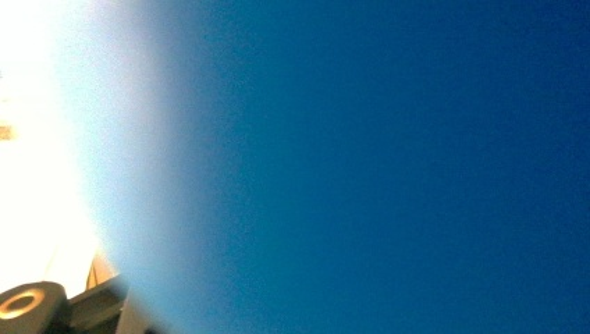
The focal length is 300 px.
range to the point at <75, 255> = 31.9 cm
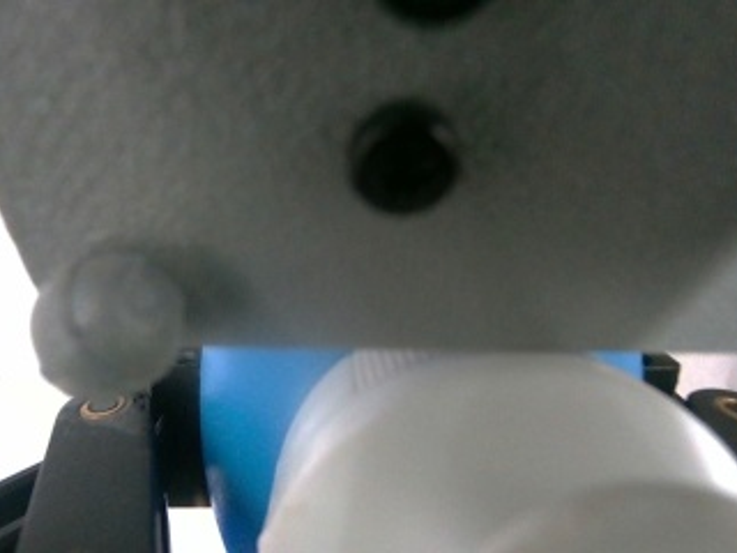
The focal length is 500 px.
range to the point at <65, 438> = 7.5 cm
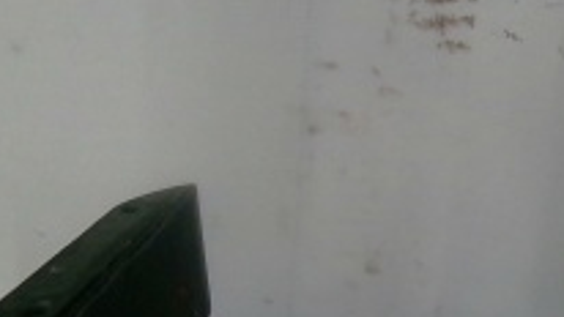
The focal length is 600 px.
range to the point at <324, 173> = 29.5 cm
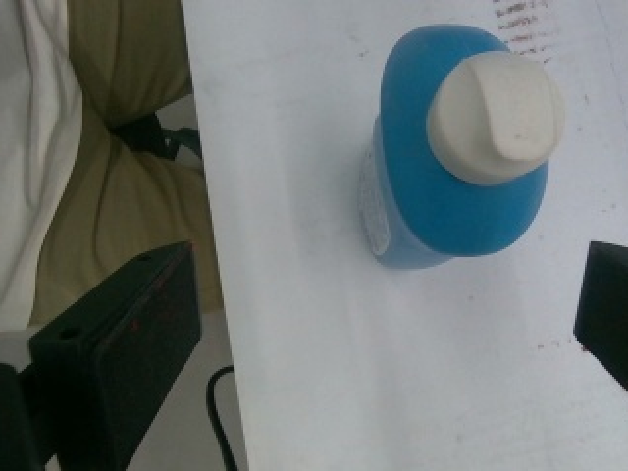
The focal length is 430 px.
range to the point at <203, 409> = 92.3 cm
